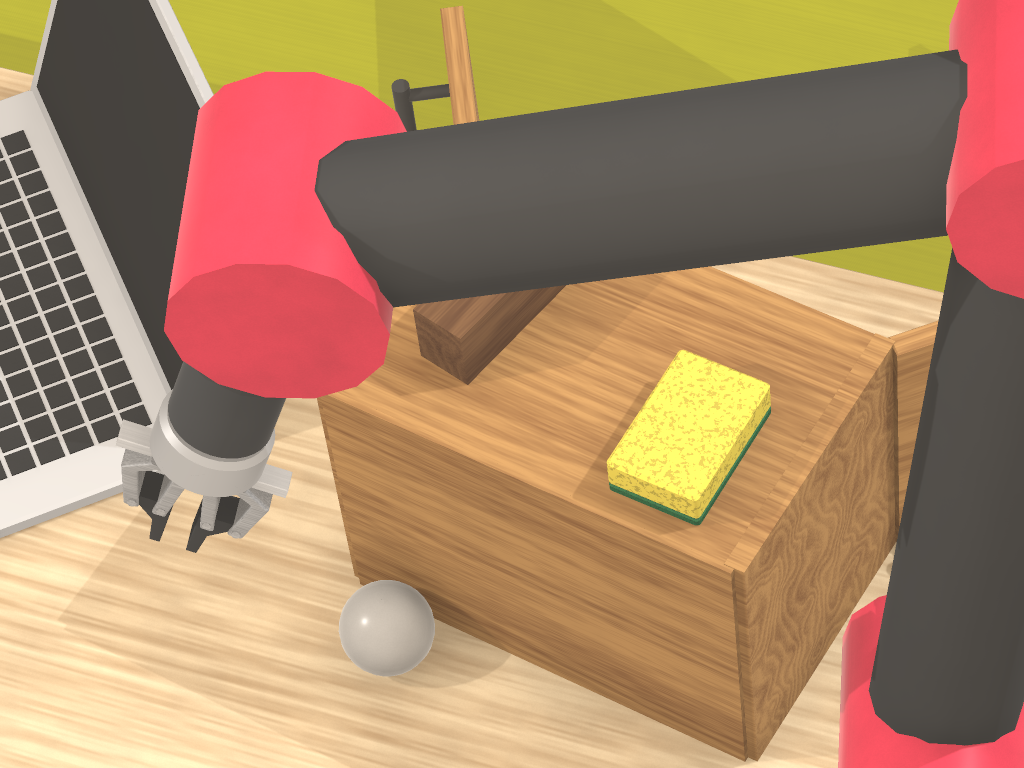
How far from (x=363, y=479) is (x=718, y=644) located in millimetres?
234

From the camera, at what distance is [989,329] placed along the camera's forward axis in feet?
5.713

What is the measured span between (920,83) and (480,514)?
633 millimetres

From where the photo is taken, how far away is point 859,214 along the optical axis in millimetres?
1686

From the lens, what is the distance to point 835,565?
2284mm

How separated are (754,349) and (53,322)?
1.694ft

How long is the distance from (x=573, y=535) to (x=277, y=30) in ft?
2.520

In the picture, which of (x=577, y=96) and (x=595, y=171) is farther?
(x=577, y=96)

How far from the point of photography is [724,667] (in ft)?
7.293

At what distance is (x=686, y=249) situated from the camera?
67.84 inches

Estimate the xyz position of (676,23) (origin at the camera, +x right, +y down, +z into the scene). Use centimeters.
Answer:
(11.2, -24.4, 268.9)

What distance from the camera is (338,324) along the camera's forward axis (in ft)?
5.866

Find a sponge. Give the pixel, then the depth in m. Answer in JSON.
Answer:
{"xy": [689, 437], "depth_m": 2.160}

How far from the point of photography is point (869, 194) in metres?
1.677

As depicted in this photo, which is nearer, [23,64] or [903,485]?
[903,485]

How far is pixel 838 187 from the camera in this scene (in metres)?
1.681

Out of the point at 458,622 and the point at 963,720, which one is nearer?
the point at 963,720

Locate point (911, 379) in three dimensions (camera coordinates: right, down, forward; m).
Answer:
(0.225, -0.003, 2.237)
